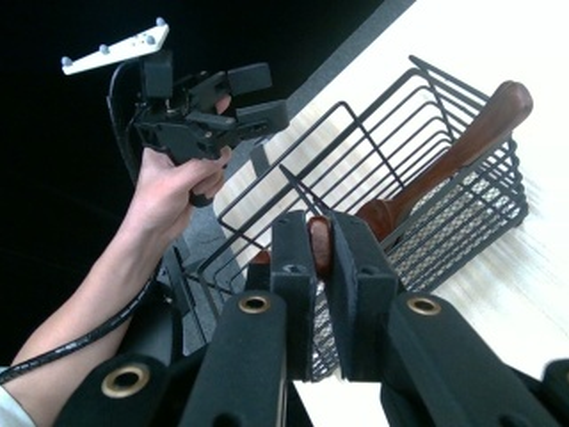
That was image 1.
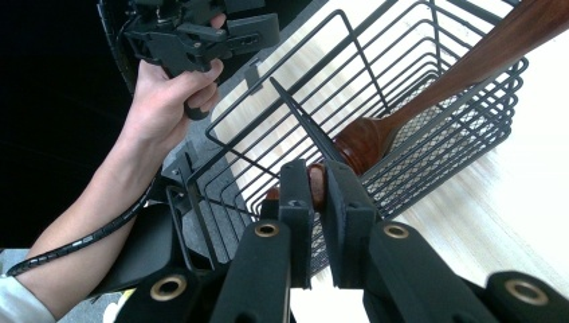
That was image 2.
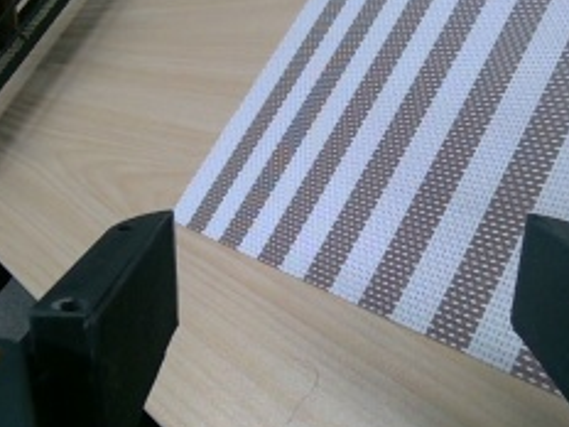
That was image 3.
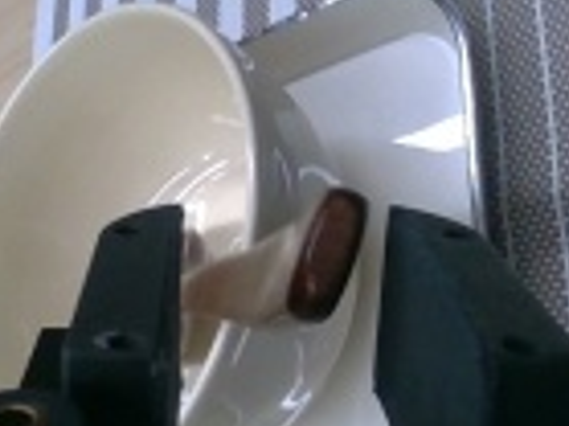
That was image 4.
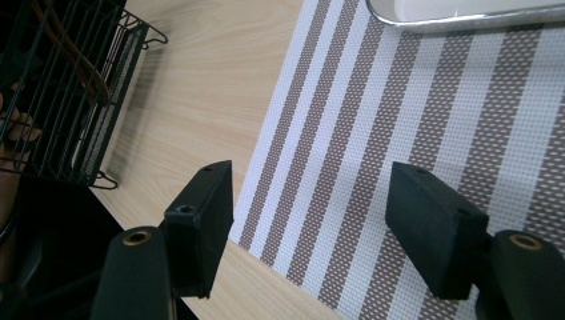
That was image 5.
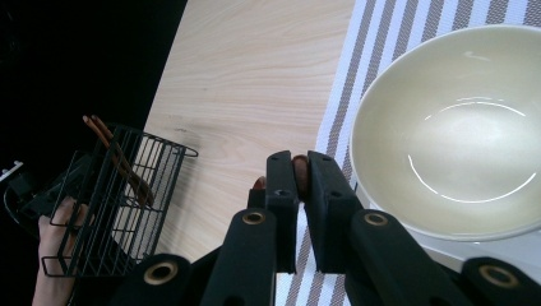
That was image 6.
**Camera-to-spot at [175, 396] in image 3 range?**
174 millimeters.

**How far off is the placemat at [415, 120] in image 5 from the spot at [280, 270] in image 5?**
107 millimeters.

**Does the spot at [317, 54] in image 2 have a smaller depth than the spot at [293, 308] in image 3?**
No.

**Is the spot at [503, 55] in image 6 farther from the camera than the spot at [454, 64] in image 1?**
No.

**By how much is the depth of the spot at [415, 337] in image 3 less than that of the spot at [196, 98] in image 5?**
143 millimeters.

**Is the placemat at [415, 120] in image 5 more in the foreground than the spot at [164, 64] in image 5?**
Yes.

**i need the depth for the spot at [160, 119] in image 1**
307 millimeters.

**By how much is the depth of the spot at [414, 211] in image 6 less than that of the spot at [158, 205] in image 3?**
61 millimeters.

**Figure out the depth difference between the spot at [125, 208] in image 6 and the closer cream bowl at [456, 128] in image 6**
401 millimeters.

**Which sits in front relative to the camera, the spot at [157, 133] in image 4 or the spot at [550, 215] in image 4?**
The spot at [550, 215] in image 4.

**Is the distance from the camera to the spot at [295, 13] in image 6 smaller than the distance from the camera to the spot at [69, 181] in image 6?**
Yes.

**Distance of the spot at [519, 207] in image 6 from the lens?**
158 millimeters.

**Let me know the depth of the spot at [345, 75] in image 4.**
253 millimeters.

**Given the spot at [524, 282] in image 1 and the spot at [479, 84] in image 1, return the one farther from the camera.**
The spot at [479, 84] in image 1.

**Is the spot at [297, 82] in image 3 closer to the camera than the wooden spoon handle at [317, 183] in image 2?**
No.

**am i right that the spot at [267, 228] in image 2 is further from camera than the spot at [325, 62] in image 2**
No.

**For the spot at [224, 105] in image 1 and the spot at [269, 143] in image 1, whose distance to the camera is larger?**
The spot at [269, 143] in image 1.

